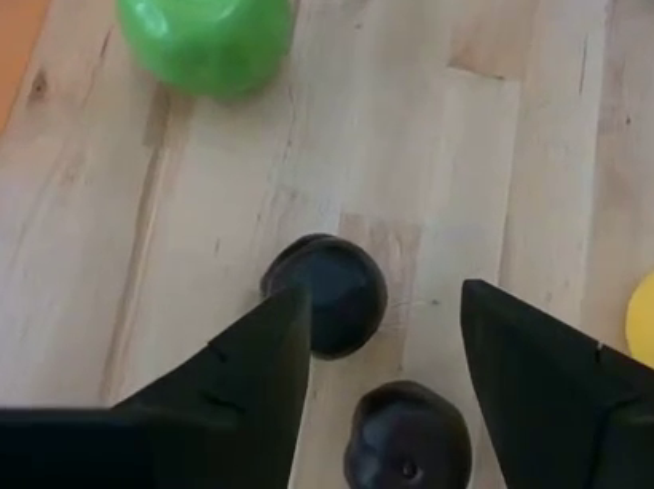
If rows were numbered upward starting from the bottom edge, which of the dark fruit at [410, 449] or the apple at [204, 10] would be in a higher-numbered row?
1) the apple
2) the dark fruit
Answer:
1
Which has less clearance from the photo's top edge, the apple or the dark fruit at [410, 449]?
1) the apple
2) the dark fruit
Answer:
1
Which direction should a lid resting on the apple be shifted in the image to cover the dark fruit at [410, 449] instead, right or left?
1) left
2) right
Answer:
2
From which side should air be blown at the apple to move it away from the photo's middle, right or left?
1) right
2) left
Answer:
1
